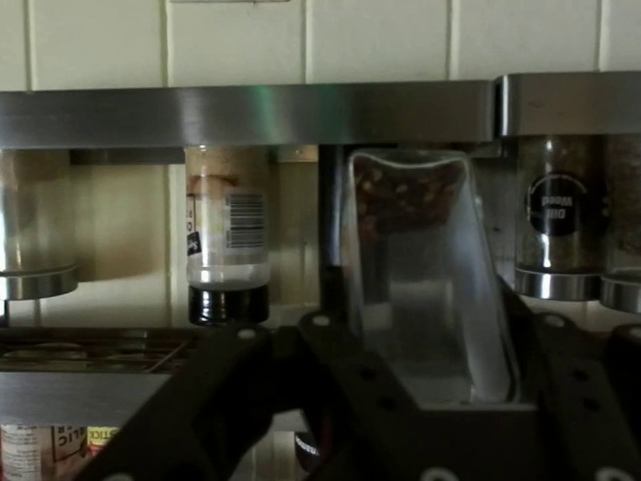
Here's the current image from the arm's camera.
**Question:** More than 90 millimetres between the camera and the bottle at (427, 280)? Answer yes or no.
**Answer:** yes

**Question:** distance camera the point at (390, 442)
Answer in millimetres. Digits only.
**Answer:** 76

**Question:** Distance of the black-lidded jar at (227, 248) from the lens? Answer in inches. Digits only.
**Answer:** 9.4

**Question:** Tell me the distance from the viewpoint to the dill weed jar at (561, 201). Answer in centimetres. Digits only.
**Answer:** 24.2

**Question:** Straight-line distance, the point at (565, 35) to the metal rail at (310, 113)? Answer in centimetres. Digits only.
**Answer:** 17.3

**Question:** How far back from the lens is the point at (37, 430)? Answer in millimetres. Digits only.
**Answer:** 247

